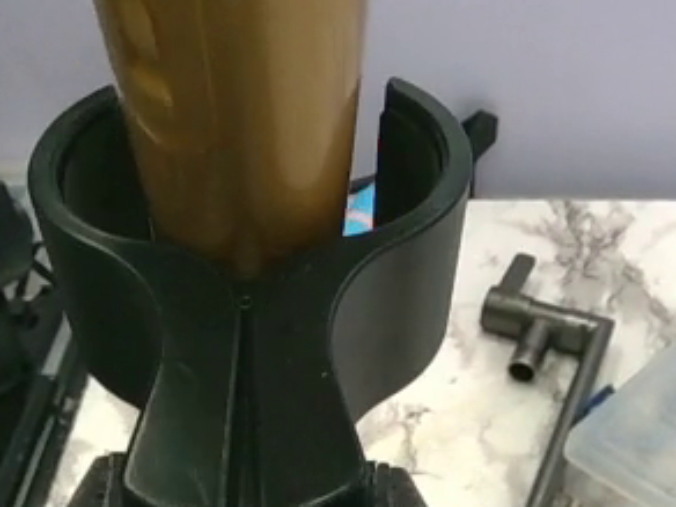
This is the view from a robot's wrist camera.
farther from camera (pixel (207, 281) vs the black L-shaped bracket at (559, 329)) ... black L-shaped bracket at (559, 329)
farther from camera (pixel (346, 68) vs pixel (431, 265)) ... pixel (431, 265)
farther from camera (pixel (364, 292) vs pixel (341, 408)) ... pixel (364, 292)
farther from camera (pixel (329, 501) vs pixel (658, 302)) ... pixel (658, 302)
